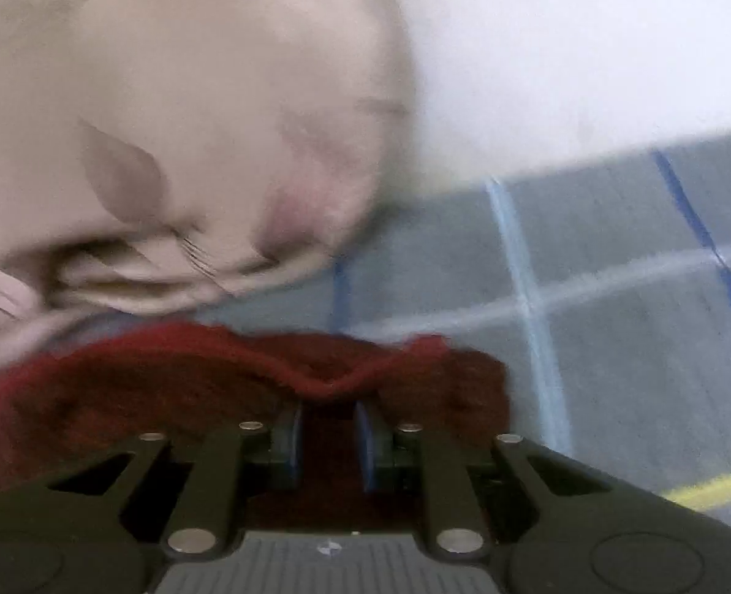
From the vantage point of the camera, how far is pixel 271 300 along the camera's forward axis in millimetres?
276

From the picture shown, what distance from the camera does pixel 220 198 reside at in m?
0.30

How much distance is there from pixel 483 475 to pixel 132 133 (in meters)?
0.30

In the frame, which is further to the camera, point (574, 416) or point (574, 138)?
point (574, 138)

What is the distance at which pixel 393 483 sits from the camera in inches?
3.47

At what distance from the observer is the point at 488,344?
0.642 feet

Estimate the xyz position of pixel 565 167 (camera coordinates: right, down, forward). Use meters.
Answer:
(0.120, -0.077, 0.245)

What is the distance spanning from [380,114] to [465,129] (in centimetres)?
5.8

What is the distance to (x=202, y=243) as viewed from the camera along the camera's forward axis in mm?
312

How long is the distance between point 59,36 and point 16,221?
0.13m

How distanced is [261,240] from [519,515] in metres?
0.25

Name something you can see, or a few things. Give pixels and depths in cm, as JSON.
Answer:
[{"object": "white wall", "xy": [608, 25], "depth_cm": 19.7}, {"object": "plaid bedsheet", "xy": [640, 319], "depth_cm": 17.1}]

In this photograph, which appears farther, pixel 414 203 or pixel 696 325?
pixel 414 203

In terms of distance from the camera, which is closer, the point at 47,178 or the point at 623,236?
the point at 623,236

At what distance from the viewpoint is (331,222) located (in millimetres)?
264

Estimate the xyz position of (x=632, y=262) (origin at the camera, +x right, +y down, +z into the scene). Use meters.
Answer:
(0.129, -0.017, 0.192)

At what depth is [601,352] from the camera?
0.17 metres

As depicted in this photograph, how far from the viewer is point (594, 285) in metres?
0.19
